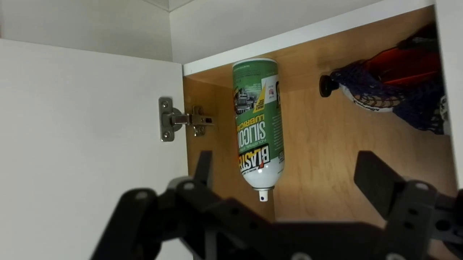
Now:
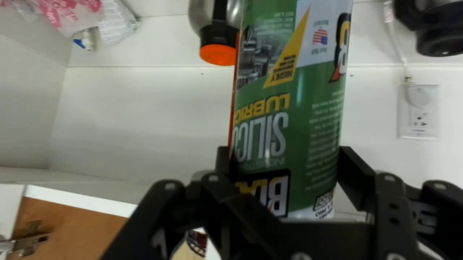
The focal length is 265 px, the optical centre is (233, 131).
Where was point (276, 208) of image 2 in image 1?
moved
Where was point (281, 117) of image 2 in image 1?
moved
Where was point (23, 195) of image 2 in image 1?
[186, 75]
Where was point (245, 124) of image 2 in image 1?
moved
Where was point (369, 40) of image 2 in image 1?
out of view
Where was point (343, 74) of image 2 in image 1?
moved
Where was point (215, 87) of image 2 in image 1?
out of view
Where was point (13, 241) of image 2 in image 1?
[190, 116]
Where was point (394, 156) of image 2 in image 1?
out of view
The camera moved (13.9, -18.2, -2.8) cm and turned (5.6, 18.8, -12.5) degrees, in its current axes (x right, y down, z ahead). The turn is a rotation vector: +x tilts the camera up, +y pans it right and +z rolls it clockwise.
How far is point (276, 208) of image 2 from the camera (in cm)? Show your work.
Same point in image 1: it moved, so can't triangulate
Depth by eye ~ 13.0 cm
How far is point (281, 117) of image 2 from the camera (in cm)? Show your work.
Same point in image 1: it moved, so can't triangulate
Depth by eye ~ 12.8 cm
